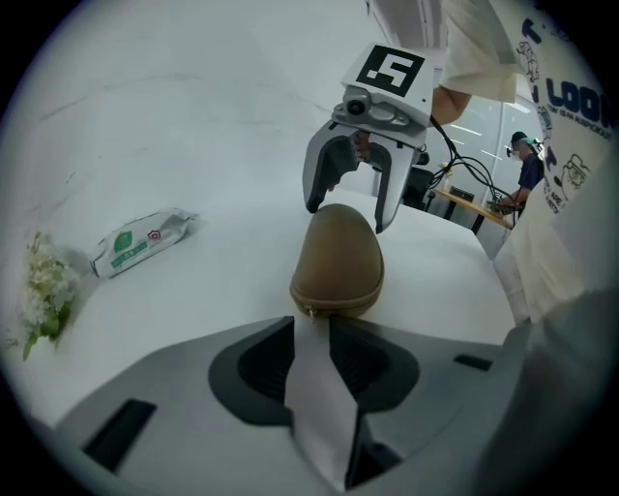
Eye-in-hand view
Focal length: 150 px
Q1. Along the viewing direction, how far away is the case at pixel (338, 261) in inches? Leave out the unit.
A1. 4.3

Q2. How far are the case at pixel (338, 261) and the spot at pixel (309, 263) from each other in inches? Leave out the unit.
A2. 0.9

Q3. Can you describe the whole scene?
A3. A gripper's wide-angle camera looks across a white table where a brown zipped case sits in front of its jaws, with a second gripper bearing a black-and-white marker just beyond it. A white printed packet and a sprig of pale flowers lie to the left. Someone in a light printed shirt stands at the right, and another person is at a wooden table in the background.

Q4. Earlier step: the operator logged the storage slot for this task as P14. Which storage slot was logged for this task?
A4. The logged storage slot was P14.

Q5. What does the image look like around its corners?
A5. Dark, with black fisheye vignetting.

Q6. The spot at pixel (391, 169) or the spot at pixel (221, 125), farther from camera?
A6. spot at pixel (221, 125)

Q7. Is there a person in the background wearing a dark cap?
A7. Yes, there is.

